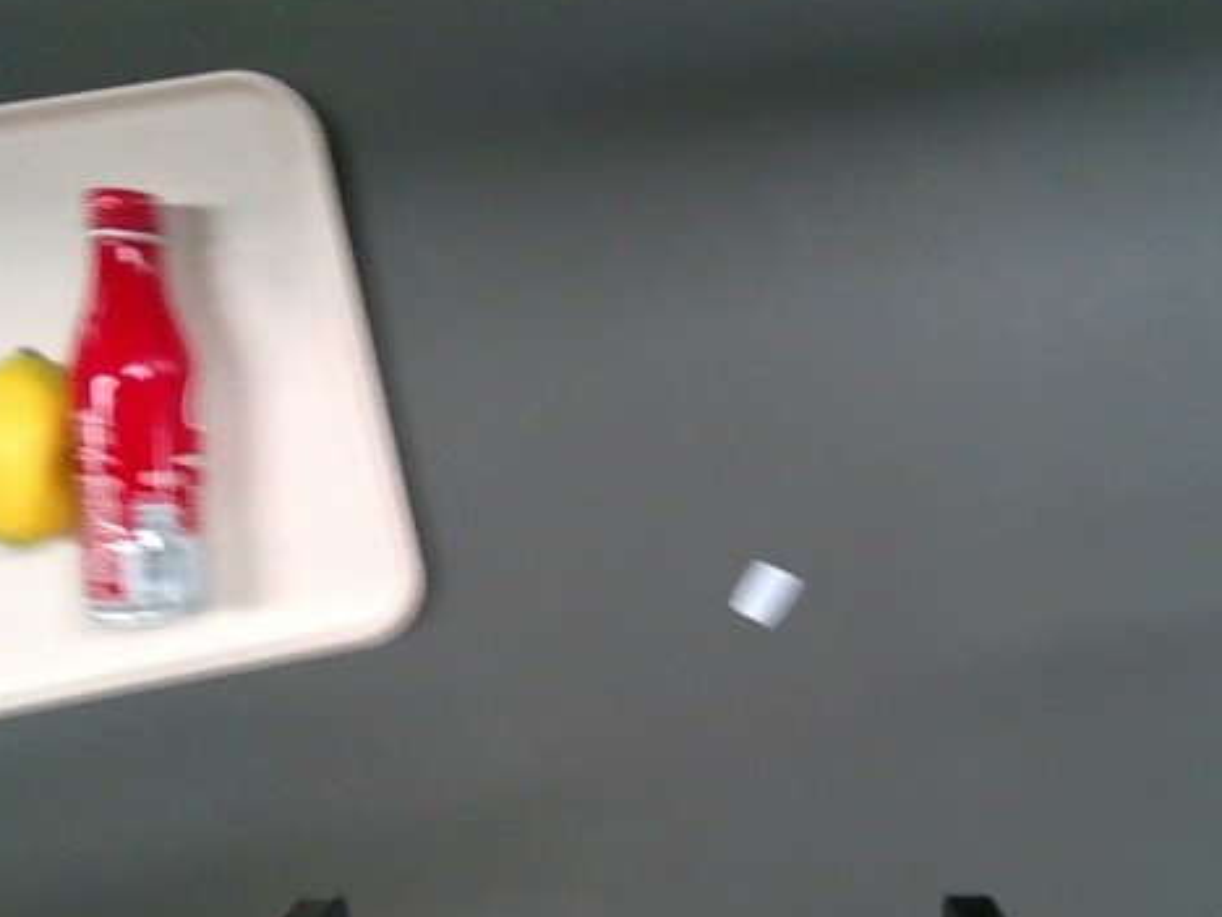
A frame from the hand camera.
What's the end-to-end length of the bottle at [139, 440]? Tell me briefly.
Somewhere around 19.3 centimeters.
